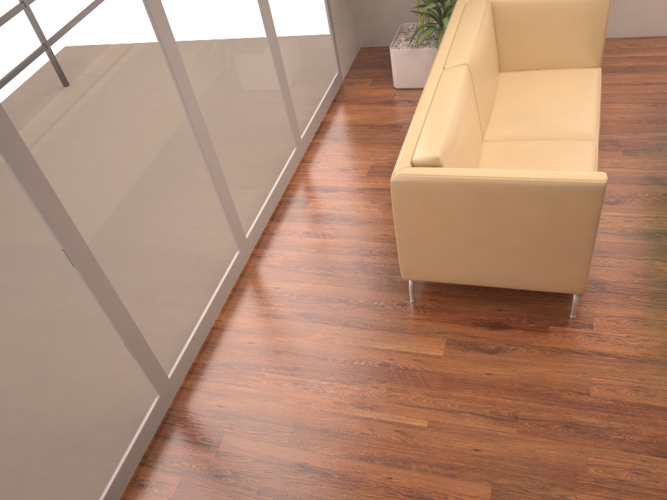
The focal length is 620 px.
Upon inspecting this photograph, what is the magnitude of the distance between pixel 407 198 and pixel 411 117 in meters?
1.94

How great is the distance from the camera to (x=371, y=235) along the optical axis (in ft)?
12.1

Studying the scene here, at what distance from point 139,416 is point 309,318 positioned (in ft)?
3.27

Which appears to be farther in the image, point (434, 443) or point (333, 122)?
point (333, 122)

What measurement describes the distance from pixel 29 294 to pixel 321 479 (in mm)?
1363

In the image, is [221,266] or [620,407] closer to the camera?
[620,407]

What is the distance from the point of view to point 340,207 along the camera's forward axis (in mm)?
3927

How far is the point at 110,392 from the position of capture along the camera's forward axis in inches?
101

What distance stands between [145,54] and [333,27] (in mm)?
2443

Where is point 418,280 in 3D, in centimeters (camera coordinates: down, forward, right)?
(15, 310, 43)

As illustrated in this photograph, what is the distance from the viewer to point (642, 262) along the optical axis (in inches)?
125

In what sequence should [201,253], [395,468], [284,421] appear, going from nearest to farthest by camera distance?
[395,468], [284,421], [201,253]

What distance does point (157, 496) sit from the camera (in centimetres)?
262

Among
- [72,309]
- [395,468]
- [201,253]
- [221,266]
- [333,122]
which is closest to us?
[72,309]

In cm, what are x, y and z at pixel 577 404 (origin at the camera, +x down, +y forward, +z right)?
(66, 263, 105)

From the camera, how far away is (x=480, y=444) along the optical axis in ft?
8.39

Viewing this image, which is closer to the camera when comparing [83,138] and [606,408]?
[83,138]

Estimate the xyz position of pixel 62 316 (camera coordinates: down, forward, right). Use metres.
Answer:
(0.25, 2.28, -1.01)

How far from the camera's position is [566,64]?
3.88 m

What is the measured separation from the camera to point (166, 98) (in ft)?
9.33

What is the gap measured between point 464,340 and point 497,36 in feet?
6.50

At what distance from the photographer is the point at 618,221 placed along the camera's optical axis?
3416mm

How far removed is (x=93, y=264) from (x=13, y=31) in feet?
2.76
